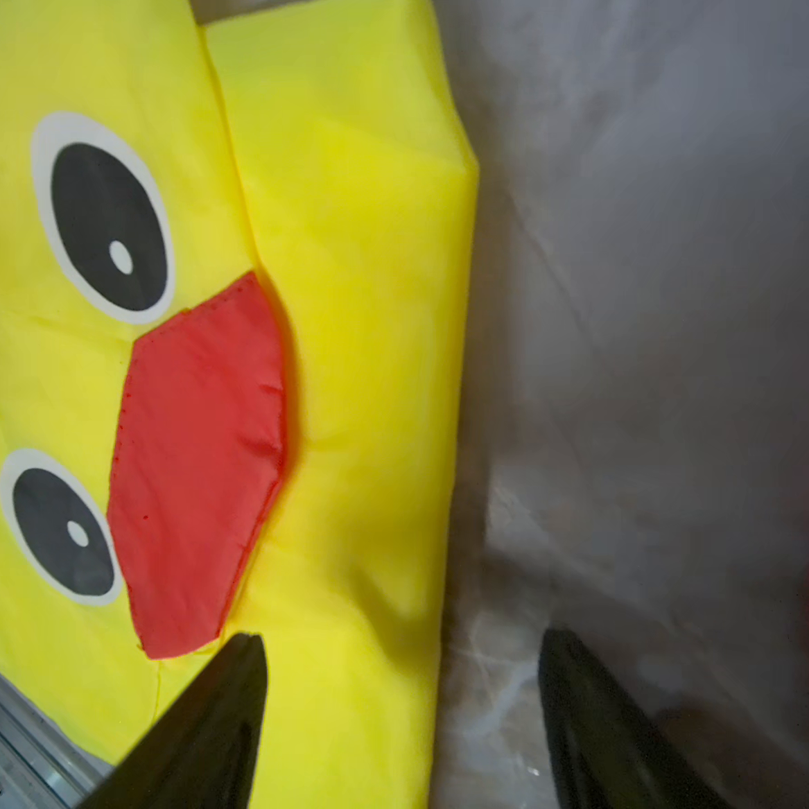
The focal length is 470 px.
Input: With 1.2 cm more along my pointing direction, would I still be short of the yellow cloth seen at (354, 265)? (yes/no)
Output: Yes.
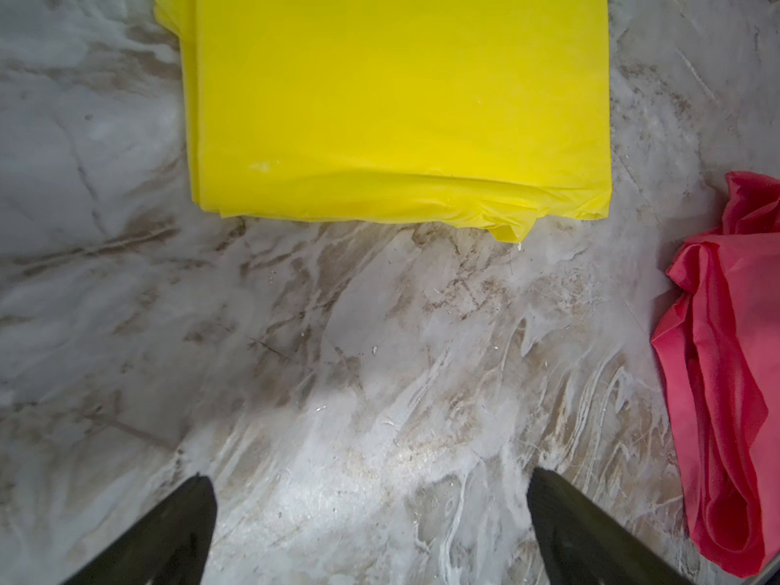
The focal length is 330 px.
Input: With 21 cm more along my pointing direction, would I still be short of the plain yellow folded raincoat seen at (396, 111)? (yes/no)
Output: No.
